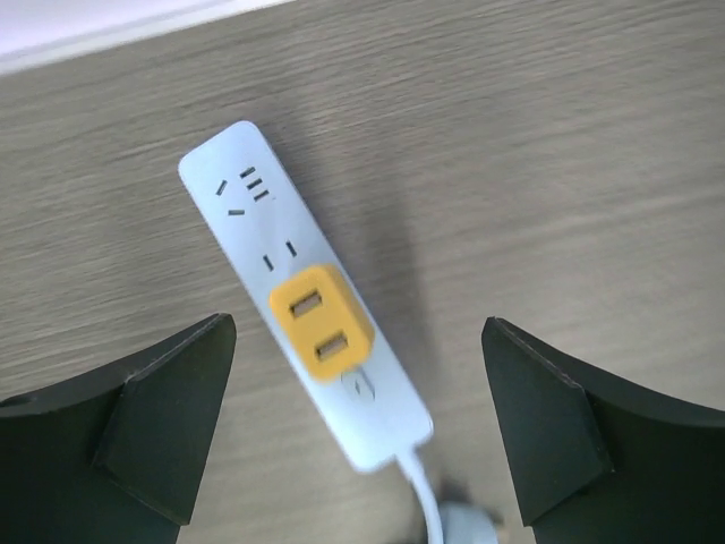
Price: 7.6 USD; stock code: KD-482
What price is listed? The listed price is 7.6 USD.
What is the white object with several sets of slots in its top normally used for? Powering several electrical devices
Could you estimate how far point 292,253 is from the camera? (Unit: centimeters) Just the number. 21
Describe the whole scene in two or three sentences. A white power strip lies diagonally on a grey-brown wood-grain surface, with a yellow-orange USB charger plugged into it. A white cord runs from its lower end toward the bottom edge, near a partly visible pale object. Two dark gripper fingers reach in from the left and right.
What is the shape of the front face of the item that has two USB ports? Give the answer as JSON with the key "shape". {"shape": "rounded square"}
